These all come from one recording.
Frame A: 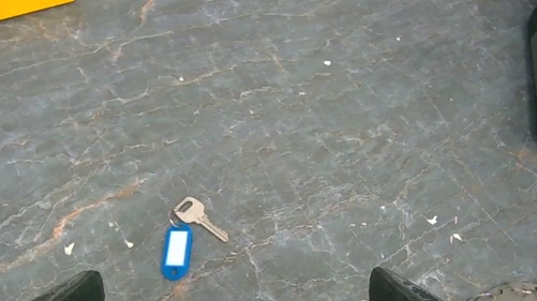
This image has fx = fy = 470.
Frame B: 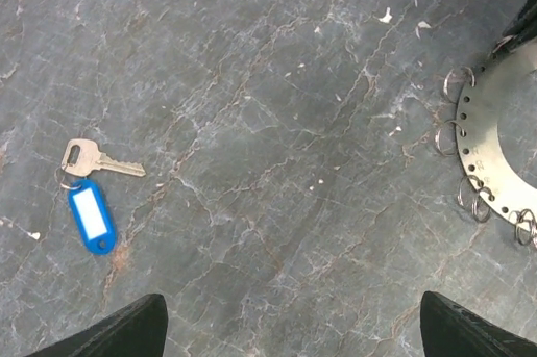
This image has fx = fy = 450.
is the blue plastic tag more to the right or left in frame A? left
